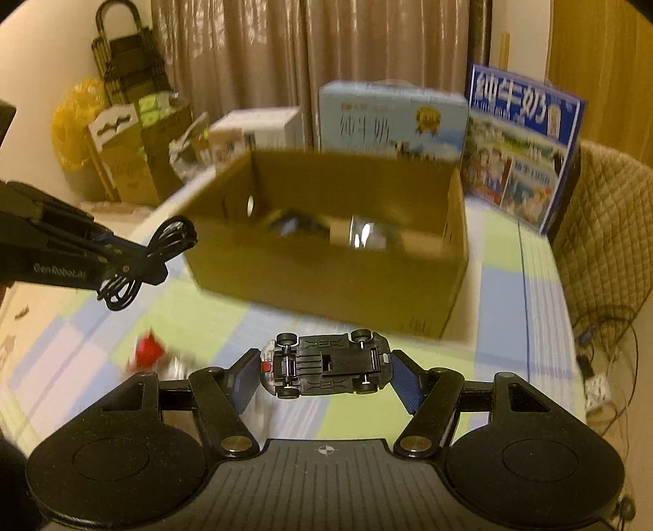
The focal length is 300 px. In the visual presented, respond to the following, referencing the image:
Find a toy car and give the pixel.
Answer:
[326, 365]

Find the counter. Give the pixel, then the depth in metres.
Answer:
[511,294], 0.384 metres

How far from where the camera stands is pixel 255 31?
1.122 metres

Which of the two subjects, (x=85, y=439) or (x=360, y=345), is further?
(x=360, y=345)

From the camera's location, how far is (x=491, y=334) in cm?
34.1

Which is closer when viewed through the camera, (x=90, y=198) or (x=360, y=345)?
(x=360, y=345)

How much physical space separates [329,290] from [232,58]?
1.620 m

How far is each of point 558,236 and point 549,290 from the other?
9.90 inches

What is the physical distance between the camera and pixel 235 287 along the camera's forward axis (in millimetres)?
376

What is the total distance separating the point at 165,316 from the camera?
381mm

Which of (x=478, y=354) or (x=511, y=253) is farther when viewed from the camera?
(x=511, y=253)

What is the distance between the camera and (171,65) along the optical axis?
1.370 m

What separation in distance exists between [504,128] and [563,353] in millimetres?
392

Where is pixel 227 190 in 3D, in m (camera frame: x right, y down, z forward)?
(-0.146, -0.138, 0.422)

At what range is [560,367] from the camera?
292 mm

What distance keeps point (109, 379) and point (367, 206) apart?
1.486 feet

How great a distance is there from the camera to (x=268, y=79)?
132.5 cm

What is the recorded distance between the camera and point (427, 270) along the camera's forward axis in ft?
0.874

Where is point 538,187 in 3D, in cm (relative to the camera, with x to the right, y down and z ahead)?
(38.1, -17.2, 43.2)
